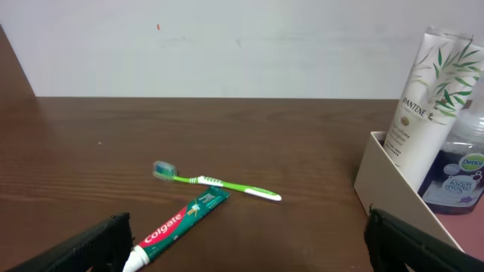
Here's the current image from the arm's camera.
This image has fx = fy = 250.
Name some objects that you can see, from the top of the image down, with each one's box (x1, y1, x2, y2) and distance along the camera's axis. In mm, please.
- white Pantene bottle: [384, 27, 484, 192], 210 mm
- white box: [354, 132, 464, 251], 273 mm
- green and white toothbrush: [153, 161, 281, 201], 356 mm
- Colgate toothpaste tube: [123, 186, 230, 272], 256 mm

